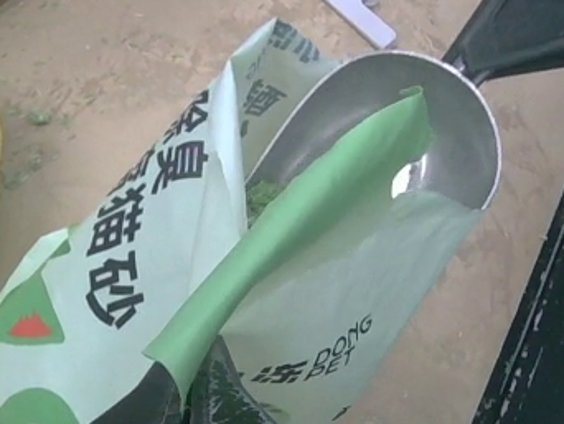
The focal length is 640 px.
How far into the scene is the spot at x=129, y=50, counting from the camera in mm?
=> Close to 546 mm.
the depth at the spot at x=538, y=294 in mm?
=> I'd say 455 mm.
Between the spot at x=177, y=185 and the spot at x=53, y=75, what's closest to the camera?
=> Looks like the spot at x=177, y=185.
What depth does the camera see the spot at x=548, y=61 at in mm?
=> About 259 mm.
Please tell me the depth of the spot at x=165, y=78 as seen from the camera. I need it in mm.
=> Approximately 533 mm.
